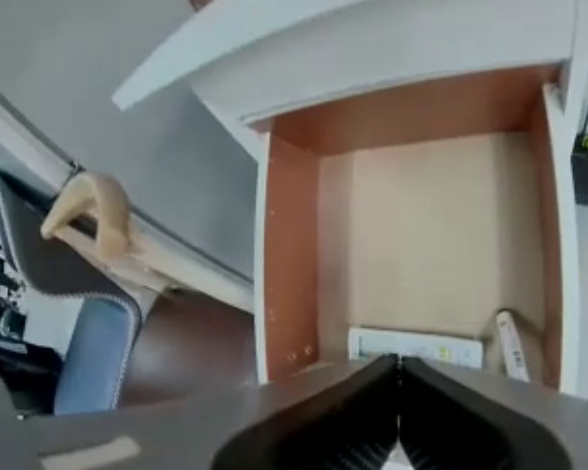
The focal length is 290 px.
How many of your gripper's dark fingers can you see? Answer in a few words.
Two fingers
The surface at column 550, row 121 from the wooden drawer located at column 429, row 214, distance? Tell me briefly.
I get 6.3 in.
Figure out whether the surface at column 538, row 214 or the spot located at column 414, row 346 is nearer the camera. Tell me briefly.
The closer one is the surface at column 538, row 214.
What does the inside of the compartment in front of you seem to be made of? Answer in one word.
Wood
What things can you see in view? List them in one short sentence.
I can see an open drawer holding a flat white item and a white pen-like object, a chair with a curved wooden armrest, and my black gripper.
